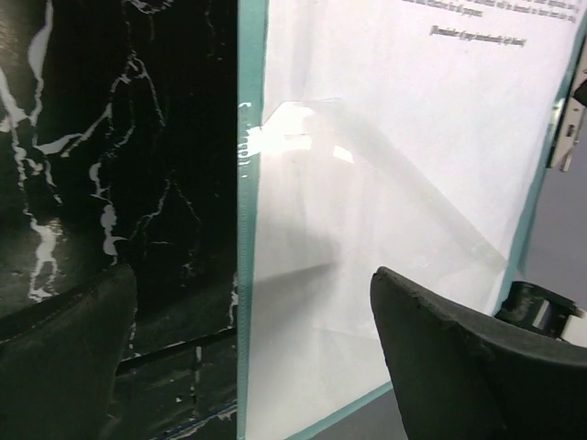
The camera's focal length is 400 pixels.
Is the separation between the point at x=226, y=280 and the camera under 0.4 meters? True or false? true
How far apart, point to point, are the point at x=459, y=81 and the point at x=9, y=362 in m? Tell me briefly. 0.197 meters or so.
What is the true 3D distance from the point at x=19, y=93 to the point at x=462, y=325 in m? Answer in a sentence. It comes to 0.193 meters.
Say the depth of the point at x=19, y=93. [m] Answer in a sentence. The point at x=19, y=93 sits about 0.166 meters away.
how far away is the point at x=462, y=325 from the camera in this shot
[m] Answer in a sentence. Its depth is about 0.090 meters.
